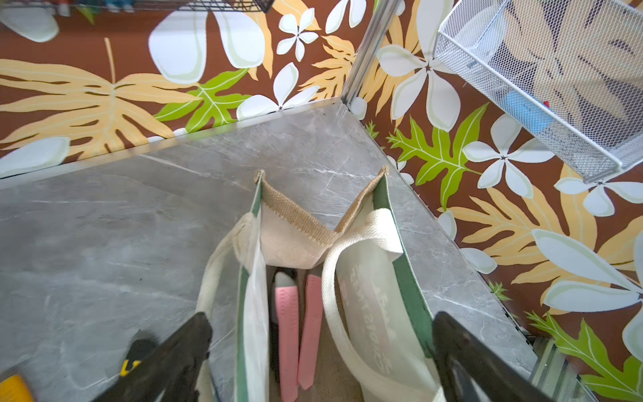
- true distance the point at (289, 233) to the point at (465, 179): 46.1 cm
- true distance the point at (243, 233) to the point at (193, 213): 27.0 cm
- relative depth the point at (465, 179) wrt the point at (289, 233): 27.9 cm
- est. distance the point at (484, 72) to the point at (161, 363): 40.1 cm
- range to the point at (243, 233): 16.9 cm
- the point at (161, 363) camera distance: 6.8 cm
